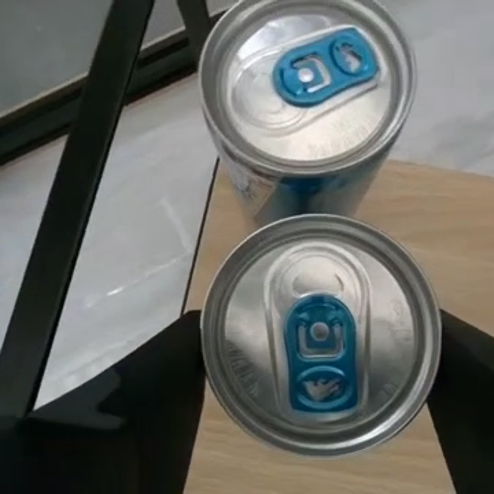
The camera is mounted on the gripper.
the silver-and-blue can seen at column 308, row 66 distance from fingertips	2.5 inches
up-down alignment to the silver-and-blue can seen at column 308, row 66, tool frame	up by 2.4 inches
